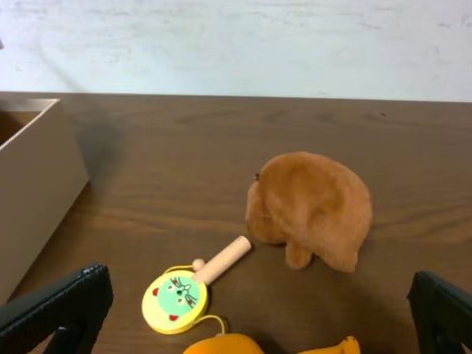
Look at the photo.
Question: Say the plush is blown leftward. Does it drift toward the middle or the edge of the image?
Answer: the middle

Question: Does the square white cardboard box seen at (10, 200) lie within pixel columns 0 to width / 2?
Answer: yes

